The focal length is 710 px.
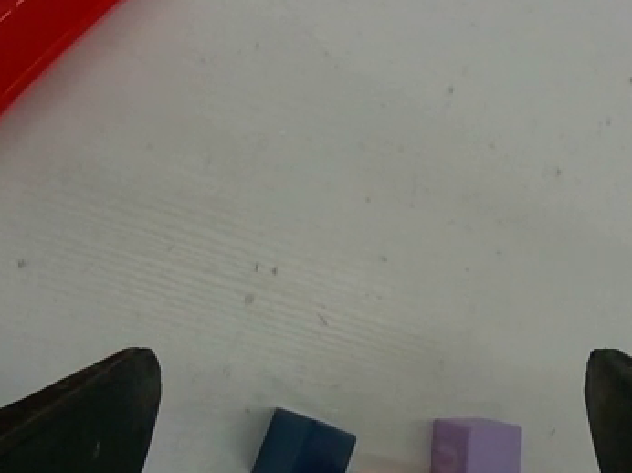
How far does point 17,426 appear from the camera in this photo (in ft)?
0.342

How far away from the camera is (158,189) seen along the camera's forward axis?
0.947 ft

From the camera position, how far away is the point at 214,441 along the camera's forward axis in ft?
0.941

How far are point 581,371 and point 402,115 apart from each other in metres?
0.166

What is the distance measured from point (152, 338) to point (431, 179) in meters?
0.146

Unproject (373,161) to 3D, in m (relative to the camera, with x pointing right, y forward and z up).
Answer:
(0.027, 0.326, 0.034)

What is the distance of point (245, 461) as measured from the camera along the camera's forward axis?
0.955 feet

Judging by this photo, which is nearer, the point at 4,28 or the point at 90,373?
the point at 90,373

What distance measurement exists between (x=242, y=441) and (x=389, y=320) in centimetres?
8.4

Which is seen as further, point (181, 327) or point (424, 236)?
point (424, 236)

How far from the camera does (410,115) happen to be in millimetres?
335

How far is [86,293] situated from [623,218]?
0.281 meters

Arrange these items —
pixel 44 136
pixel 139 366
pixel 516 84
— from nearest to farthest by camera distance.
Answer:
pixel 139 366 < pixel 44 136 < pixel 516 84

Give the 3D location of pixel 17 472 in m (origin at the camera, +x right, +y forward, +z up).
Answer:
(-0.040, 0.100, -0.032)

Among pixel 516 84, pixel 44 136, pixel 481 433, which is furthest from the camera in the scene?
pixel 516 84

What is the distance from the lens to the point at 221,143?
0.300 m

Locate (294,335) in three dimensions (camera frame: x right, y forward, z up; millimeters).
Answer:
(-8, 304, -42)

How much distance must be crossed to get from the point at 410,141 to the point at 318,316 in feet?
0.306

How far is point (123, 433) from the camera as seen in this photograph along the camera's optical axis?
13.4 cm

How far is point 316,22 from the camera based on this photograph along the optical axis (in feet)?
1.055

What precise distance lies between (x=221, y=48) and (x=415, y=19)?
0.318 ft

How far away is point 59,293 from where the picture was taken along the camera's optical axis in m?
0.271

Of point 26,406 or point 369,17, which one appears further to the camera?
point 369,17
